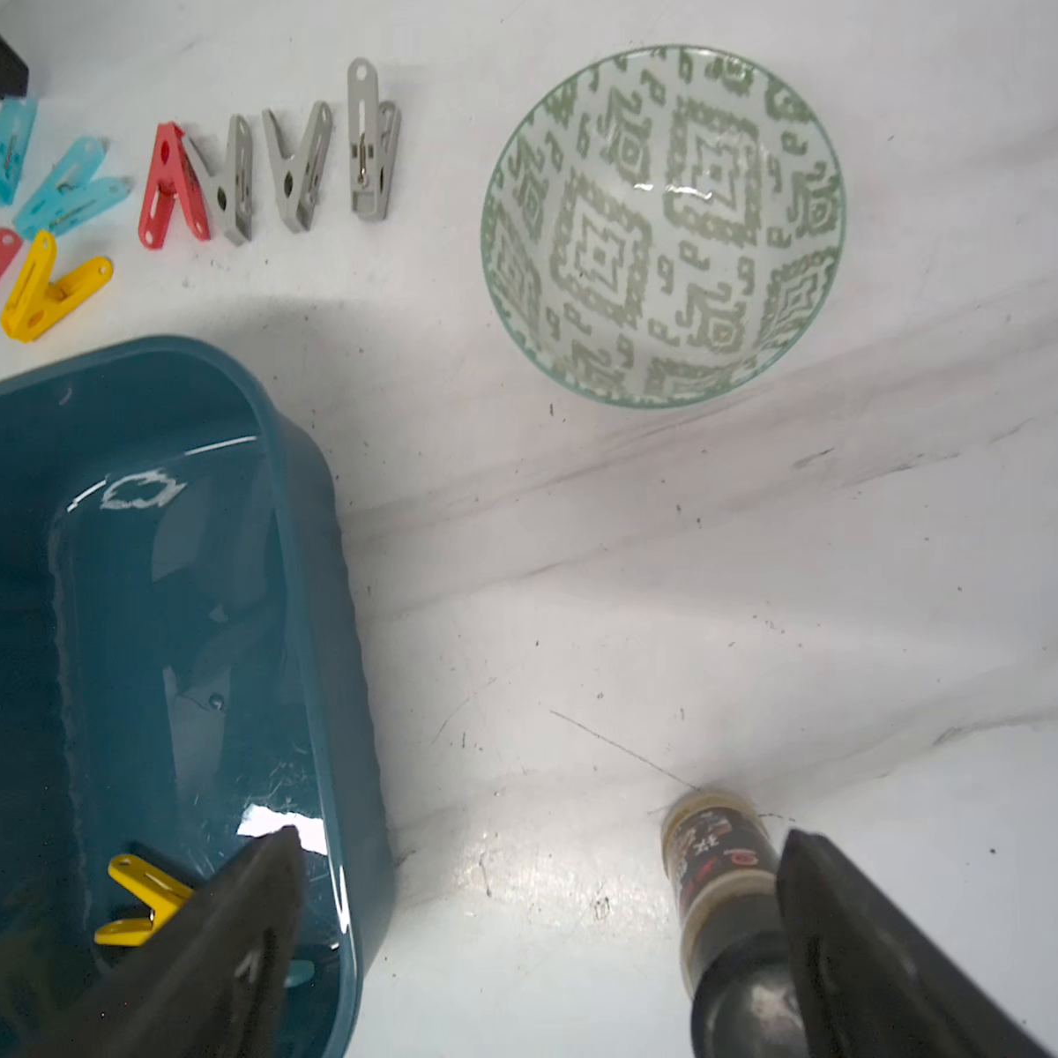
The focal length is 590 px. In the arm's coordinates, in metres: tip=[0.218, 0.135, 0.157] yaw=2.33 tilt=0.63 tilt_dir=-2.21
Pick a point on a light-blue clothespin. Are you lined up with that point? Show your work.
Light-blue clothespin: pixel (71, 196)
Spot straight below the gripper: (592, 724)
Error right in the image ≈ -0.254 m
Error up in the image ≈ 0.230 m
Image right, in the arm's axes = (cos(yaw), sin(yaw)) = (cos(2.33), sin(2.33)) = (-0.688, 0.725)
Image up, in the arm's axes = (-sin(yaw), cos(yaw)) = (-0.725, -0.688)
Move = error right · image right + error up · image up = -0.254 · (-0.688, 0.725) + 0.230 · (-0.725, -0.688) = (0.008, -0.342) m
New position = tip + move = (0.218, 0.135) + (0.008, -0.342) = (0.226, -0.207) m
Length of the move = √(0.008² + (-0.342)²) = 0.342 m
Lined up (within 0.02 m)? 0.342 ≥ 0.02, so no
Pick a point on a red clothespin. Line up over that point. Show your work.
Red clothespin: pixel (171, 182)
Spot straight below the gripper: (592, 724)
Error right in the image ≈ -0.198 m
Error up in the image ≈ 0.231 m
Image right, in the arm's axes = (cos(yaw), sin(yaw)) = (cos(2.33), sin(2.33)) = (-0.688, 0.725)
Image up, in the arm's axes = (-sin(yaw), cos(yaw)) = (-0.725, -0.688)
Move = error right · image right + error up · image up = -0.198 · (-0.688, 0.725) + 0.231 · (-0.725, -0.688) = (-0.031, -0.302) m
New position = tip + move = (0.218, 0.135) + (-0.031, -0.302) = (0.187, -0.167) m
Length of the move = √((-0.031)² + (-0.302)²) = 0.304 m
Lined up before the move (within 0.02 m)? 0.304 ≥ 0.02, so no
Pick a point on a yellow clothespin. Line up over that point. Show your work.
Yellow clothespin: pixel (42, 299)
Spot straight below the gripper: (592, 724)
Error right in the image ≈ -0.261 m
Error up in the image ≈ 0.179 m
Image right, in the arm's axes = (cos(yaw), sin(yaw)) = (cos(2.33), sin(2.33)) = (-0.688, 0.725)
Image up, in the arm's axes = (-sin(yaw), cos(yaw)) = (-0.725, -0.688)
Move = error right · image right + error up · image up = -0.261 · (-0.688, 0.725) + 0.179 · (-0.725, -0.688) = (0.050, -0.312) m
New position = tip + move = (0.218, 0.135) + (0.050, -0.312) = (0.268, -0.177) m
Length of the move = √(0.050² + (-0.312)²) = 0.316 m
Lined up before the move (within 0.02 m)? 0.316 ≥ 0.02, so no
